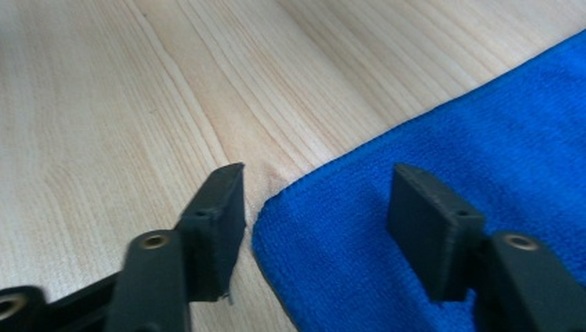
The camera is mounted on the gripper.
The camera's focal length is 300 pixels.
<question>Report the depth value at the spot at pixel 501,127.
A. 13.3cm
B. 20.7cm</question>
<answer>A. 13.3cm</answer>
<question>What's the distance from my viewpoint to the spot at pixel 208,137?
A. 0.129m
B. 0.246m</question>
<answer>A. 0.129m</answer>
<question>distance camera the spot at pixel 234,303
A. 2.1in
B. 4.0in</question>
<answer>B. 4.0in</answer>
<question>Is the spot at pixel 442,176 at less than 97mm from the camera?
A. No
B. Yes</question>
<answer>A. No</answer>
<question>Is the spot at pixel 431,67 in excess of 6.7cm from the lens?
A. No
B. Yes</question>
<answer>B. Yes</answer>
